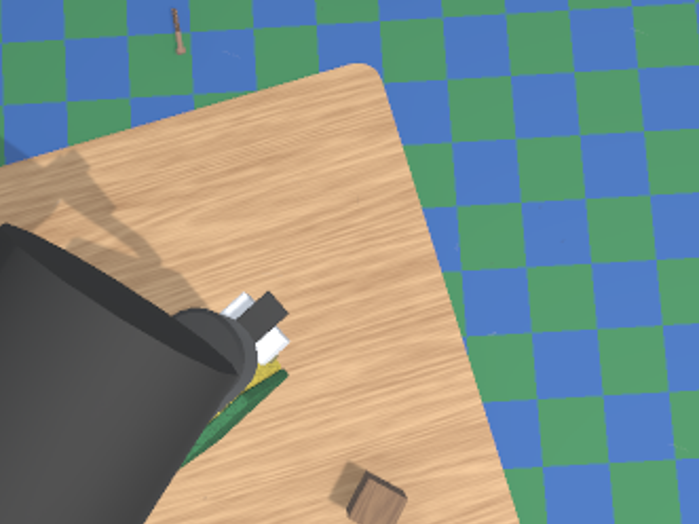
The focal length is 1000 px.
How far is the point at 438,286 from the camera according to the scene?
2.344 ft

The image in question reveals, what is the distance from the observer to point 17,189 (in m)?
0.702

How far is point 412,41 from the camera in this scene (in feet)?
2.359

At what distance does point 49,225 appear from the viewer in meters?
0.702

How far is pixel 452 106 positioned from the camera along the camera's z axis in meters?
0.719

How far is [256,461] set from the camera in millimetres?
705
